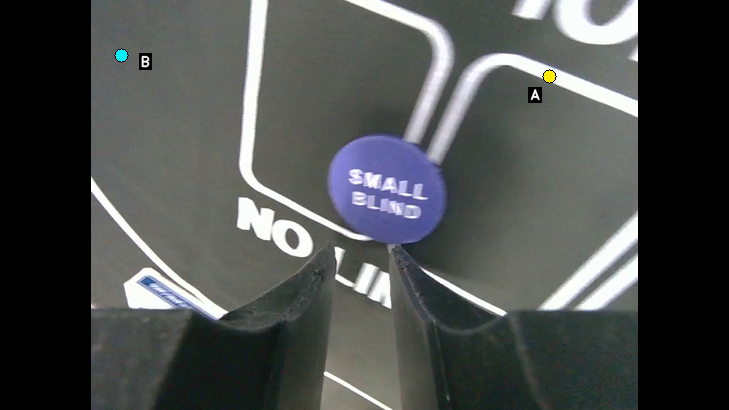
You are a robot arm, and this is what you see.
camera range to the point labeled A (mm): 96
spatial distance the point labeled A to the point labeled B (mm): 181
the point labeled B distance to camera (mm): 155
